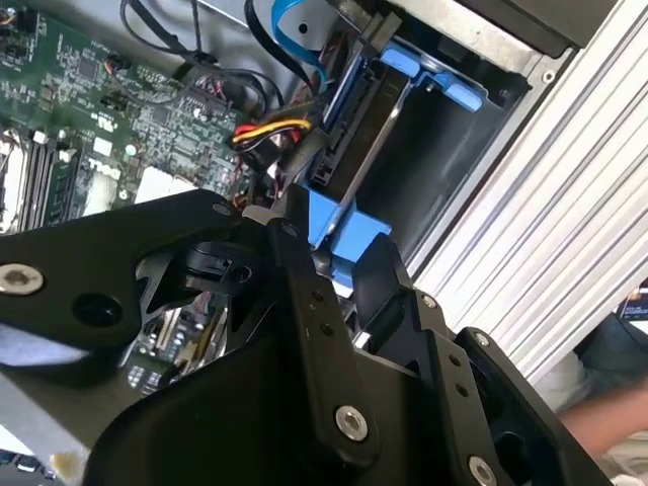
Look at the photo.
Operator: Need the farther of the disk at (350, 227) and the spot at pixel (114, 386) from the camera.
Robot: disk at (350, 227)
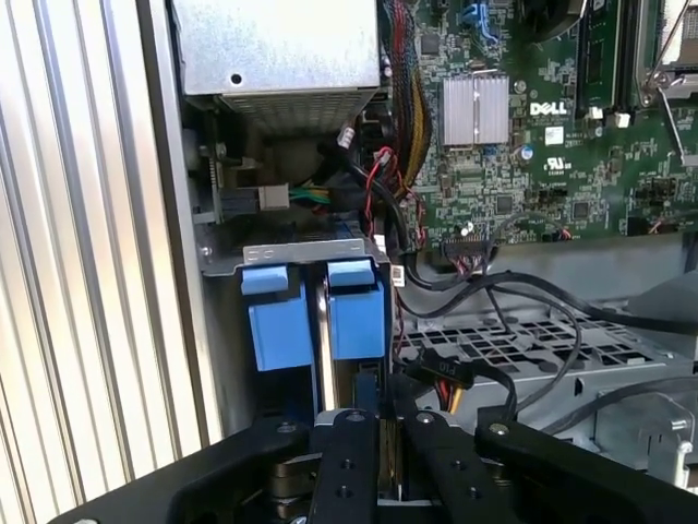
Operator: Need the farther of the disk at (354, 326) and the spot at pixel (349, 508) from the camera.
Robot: disk at (354, 326)
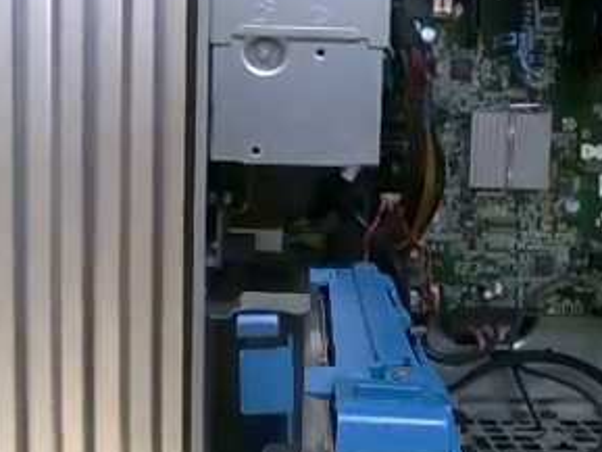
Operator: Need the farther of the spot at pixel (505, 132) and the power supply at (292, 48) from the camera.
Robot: spot at pixel (505, 132)
